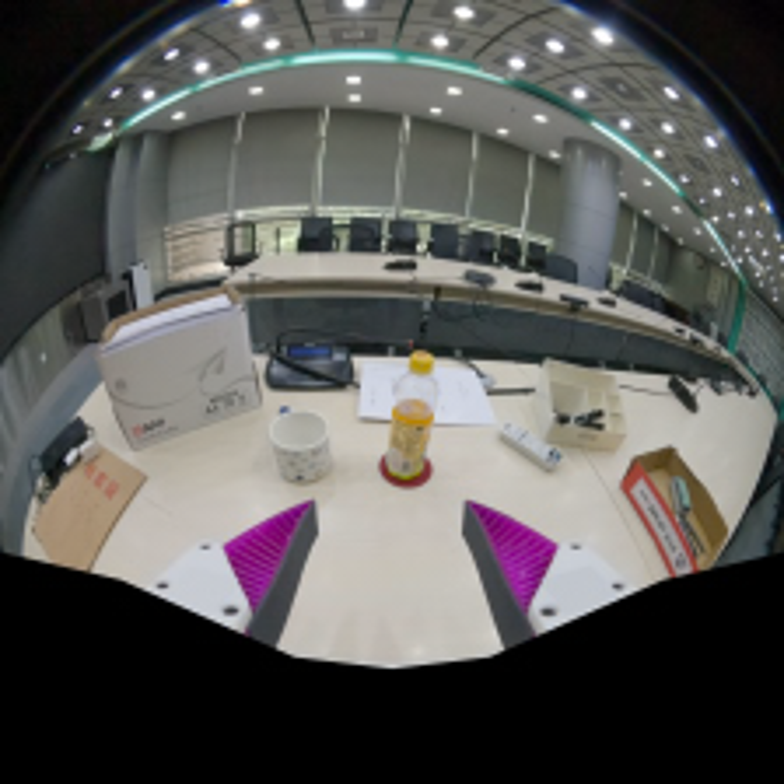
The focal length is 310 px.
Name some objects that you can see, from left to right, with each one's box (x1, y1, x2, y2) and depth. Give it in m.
white cardboard box: [98, 287, 262, 448], 0.443 m
black office chair: [224, 220, 259, 270], 4.008 m
white patterned mug: [270, 413, 332, 483], 0.507 m
black office chair: [298, 217, 340, 252], 4.030 m
black office chair: [350, 217, 382, 252], 4.106 m
white paper sheet: [357, 364, 497, 427], 0.708 m
orange juice bottle: [385, 350, 438, 480], 0.394 m
black office chair: [388, 220, 420, 256], 4.538 m
black office chair: [427, 224, 458, 259], 4.326 m
black office chair: [466, 231, 497, 266], 4.799 m
black office chair: [497, 234, 522, 270], 5.039 m
white remote control: [500, 424, 564, 472], 0.533 m
black office chair: [525, 242, 546, 273], 5.146 m
beige storage box: [532, 360, 626, 452], 0.615 m
black office chair: [542, 256, 578, 284], 3.013 m

